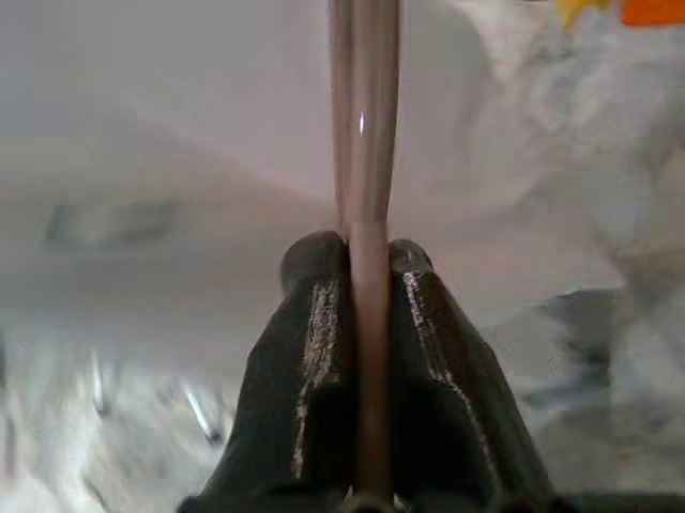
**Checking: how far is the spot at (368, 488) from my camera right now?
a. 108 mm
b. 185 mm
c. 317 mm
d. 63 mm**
d.

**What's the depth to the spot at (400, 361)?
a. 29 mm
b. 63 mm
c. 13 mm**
b.

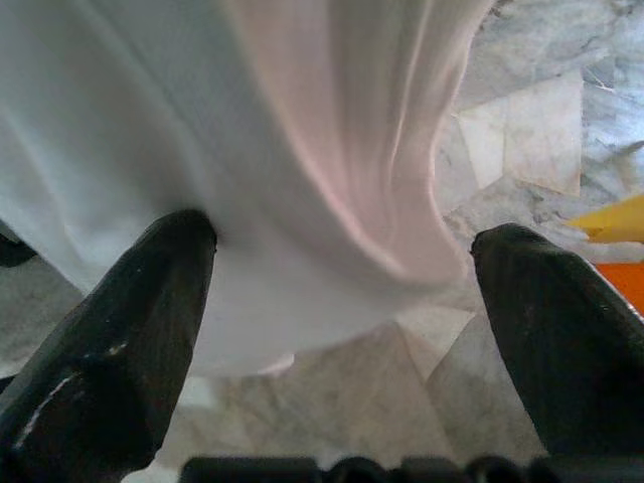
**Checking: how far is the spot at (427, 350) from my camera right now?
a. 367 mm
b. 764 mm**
b.

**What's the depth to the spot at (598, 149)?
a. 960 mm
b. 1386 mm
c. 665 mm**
a.

